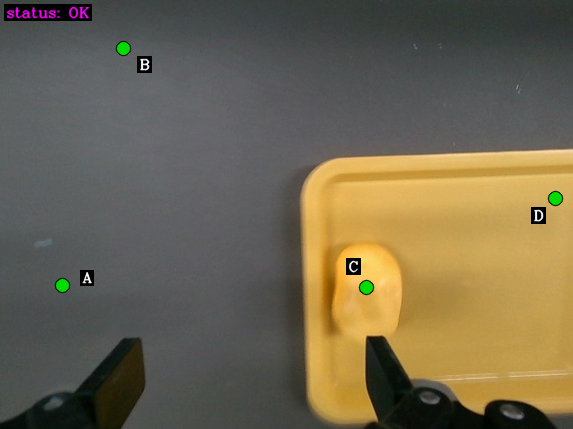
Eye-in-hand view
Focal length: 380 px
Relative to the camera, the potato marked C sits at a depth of 33.8 cm.
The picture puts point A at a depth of 37.8 cm.
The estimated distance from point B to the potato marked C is 30.9 cm.
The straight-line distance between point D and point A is 49.8 cm.
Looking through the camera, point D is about 37.5 cm away.
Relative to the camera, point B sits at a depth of 34.5 cm.
